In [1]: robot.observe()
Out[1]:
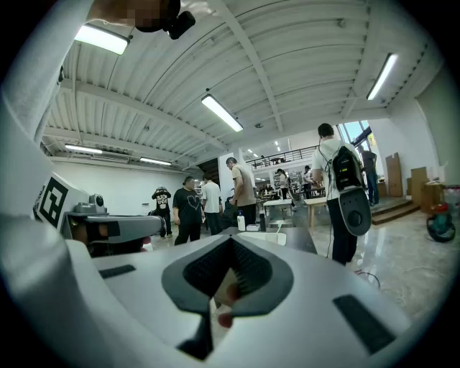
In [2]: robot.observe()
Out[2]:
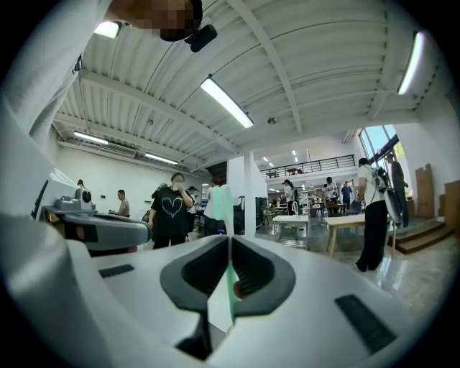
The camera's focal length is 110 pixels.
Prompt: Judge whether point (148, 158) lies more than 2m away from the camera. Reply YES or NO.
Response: YES

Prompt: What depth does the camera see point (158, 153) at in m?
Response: Estimated at 3.16m.

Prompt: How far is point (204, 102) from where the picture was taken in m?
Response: The depth is 1.55m.

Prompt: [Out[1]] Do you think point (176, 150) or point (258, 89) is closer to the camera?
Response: That would be point (258, 89).

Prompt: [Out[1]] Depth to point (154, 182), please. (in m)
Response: 3.84m from the camera.

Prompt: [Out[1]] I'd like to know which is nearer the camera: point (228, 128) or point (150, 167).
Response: Point (228, 128) is nearer.

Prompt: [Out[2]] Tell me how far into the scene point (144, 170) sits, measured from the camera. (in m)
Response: I'd say 3.41m.

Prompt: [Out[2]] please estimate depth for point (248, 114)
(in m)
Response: 1.83m.

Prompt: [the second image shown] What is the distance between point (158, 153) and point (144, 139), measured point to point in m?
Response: 0.81m or so.

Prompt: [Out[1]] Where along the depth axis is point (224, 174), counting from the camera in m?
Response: Its depth is about 3.59m.

